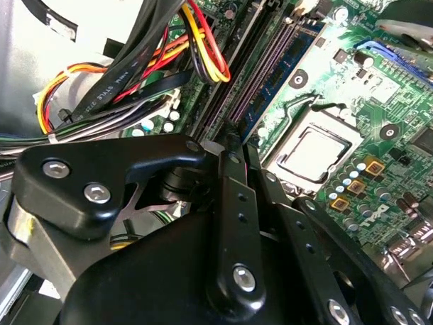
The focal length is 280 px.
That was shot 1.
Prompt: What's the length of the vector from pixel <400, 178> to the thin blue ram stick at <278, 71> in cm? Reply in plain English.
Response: Pixel <400, 178> and the thin blue ram stick at <278, 71> are 12.8 centimeters apart.

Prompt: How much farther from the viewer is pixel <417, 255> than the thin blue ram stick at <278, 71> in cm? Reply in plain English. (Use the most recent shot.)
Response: Taking the thin blue ram stick at <278, 71> as the reference, pixel <417, 255> is farther away by 7.6 centimeters.

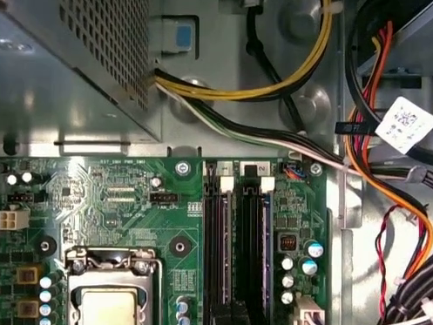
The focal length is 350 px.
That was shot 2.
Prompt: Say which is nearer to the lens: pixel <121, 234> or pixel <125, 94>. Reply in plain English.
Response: Of pixel <121, 234> and pixel <125, 94>, the one in front from the camera's view is pixel <125, 94>.

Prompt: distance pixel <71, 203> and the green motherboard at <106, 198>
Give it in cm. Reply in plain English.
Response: The vector from pixel <71, 203> to the green motherboard at <106, 198> has a length of 2.0 centimeters.

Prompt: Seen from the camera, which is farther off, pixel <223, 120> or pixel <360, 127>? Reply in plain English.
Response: In this photo, of pixel <223, 120> and pixel <360, 127>, the more distant one is pixel <223, 120>.

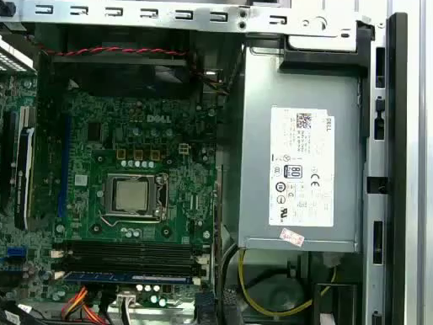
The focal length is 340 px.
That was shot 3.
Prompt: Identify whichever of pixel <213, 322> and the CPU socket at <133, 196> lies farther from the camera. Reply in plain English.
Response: Seen from the camera, of pixel <213, 322> and the CPU socket at <133, 196> the further one is the CPU socket at <133, 196>.

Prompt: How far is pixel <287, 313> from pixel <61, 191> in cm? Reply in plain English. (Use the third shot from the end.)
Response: The 3D distance between pixel <287, 313> and pixel <61, 191> comes to 6.1 centimeters.

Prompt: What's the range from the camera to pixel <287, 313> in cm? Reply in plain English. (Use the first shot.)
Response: The camera's distance to pixel <287, 313> comes out to 6.8 centimeters.

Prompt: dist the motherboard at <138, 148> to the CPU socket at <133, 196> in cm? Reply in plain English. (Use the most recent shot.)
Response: A straight line from the motherboard at <138, 148> to the CPU socket at <133, 196> would be 5.3 centimeters long.

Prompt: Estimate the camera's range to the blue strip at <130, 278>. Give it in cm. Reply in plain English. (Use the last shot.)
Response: The blue strip at <130, 278> has a depth from the camera of 33.6 centimeters.

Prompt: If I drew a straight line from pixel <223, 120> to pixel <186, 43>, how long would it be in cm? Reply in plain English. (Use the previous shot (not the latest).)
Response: The real-world distance between pixel <223, 120> and pixel <186, 43> is approximately 5.6 centimeters.

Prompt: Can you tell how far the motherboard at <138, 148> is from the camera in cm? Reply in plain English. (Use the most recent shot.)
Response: In camera coordinates, the motherboard at <138, 148> has a depth of 35.6 centimeters.

